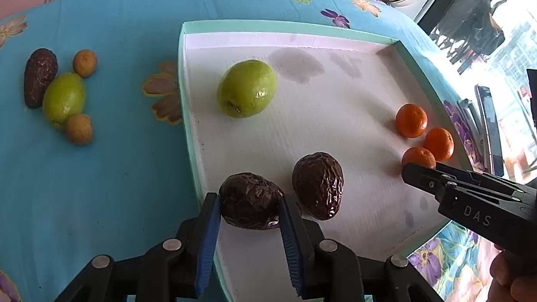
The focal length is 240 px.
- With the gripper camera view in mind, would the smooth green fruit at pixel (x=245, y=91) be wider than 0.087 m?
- No
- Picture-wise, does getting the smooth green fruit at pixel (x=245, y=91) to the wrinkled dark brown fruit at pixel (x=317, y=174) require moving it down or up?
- Down
